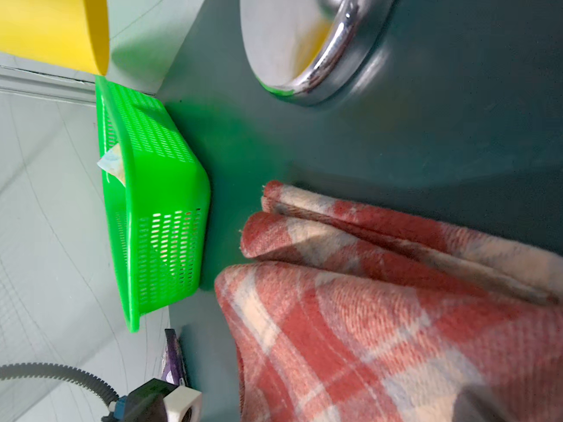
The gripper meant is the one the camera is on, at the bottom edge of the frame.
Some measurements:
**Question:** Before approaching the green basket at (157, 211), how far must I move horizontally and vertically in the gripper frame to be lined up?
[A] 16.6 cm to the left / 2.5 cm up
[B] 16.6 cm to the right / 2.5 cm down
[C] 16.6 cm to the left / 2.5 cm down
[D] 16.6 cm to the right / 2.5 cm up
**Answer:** [C]

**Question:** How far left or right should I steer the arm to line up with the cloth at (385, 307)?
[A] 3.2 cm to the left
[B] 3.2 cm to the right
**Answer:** [B]

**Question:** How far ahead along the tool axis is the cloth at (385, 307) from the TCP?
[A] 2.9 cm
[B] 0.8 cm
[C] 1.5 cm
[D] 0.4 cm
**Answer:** [A]

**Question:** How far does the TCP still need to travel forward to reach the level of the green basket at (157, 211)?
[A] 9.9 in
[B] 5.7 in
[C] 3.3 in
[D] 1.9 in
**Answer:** [A]

